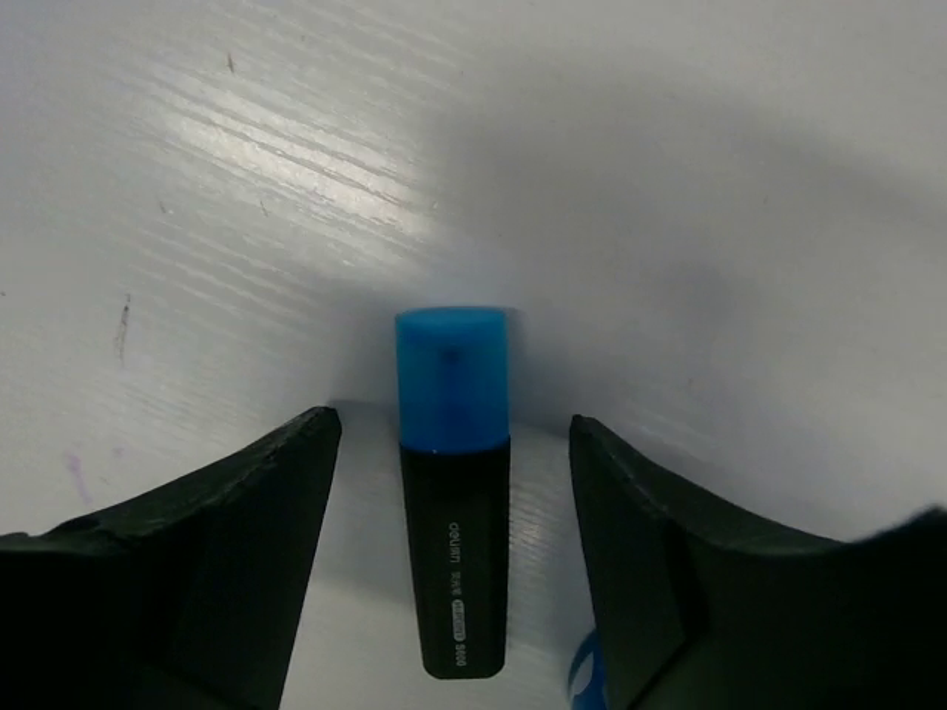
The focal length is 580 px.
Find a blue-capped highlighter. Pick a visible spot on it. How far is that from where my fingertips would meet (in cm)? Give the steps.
Where the fingertips would meet: at (449, 425), depth ~ 14.9 cm
Blue-capped highlighter: at (455, 518), depth ~ 14.3 cm
Ahead = object depth - fingertip depth = 14.3 - 14.9 = -0.6 cm
Right of the fingertips ~ 0.2 cm
Down from the fingertips ~ 2.2 cm
Total distance = sqrt(ahead**2 + right**2 + down**2) = sqrt((-0.6)**2 + 0.2**2 + 2.2**2) = 2.3 cm
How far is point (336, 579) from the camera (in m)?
0.166
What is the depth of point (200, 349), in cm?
14.8
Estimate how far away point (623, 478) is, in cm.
9.8
